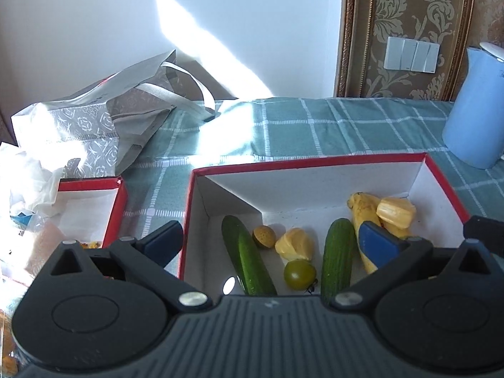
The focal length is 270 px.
Would rotating the camera to the right push the banana further from the centre of view? -> No.
If the wrist camera were aimed at the small brown fruit @ (x=264, y=236), which way should it pan to aim at the banana, left or right? -> Right.
If you pull the light blue kettle toward the centre of the photo, on which side of it are you, right or left? -> Left.
If the photo were flipped horizontally, which side would the light blue kettle be on, right or left? -> Left.
To tow the smaller red box @ (x=91, y=203) further from the centre of the photo, which side of it should the rope be tied to, left or right? -> Left.
